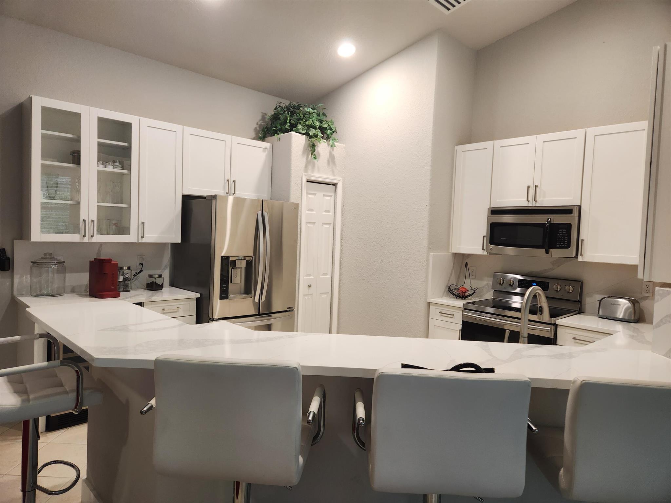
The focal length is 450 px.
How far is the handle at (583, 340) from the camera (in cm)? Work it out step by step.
Edge pixels: (572, 340), (595, 340)
True size ≈ 16.7 cm
Size in pixels = 595 - 572 = 23 px
Depth = focal length × true size / size in pixels = 450 × 16.7 / 23 = 326.7 cm
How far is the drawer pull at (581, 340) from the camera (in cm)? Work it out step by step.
Edge pixels: (571, 338), (592, 342)
True size ≈ 15.6 cm
Size in pixels = √((592 - 571)² + (342 - 338)²) = 21 px
Depth = focal length × true size / size in pixels = 450 × 15.6 / 21 = 334.3 cm
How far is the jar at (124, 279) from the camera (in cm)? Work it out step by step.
Edge pixels: (124, 266), (124, 292)
True size ≈ 23.1 cm
Size in pixels = 292 - 266 = 26 px
Depth = focal length × true size / size in pixels = 450 × 23.1 / 26 = 399.8 cm
